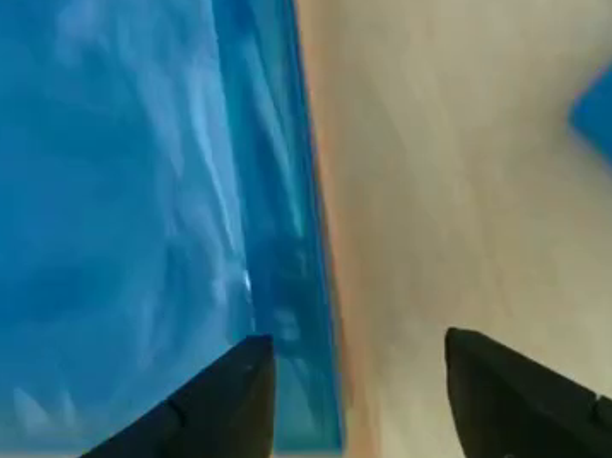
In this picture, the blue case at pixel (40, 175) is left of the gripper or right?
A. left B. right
A
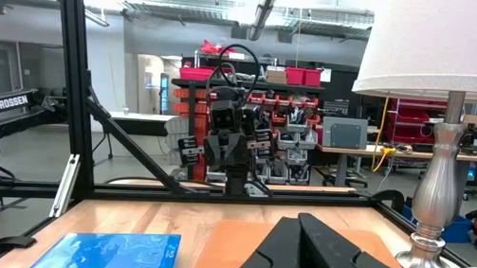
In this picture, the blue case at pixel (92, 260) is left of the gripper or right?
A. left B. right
A
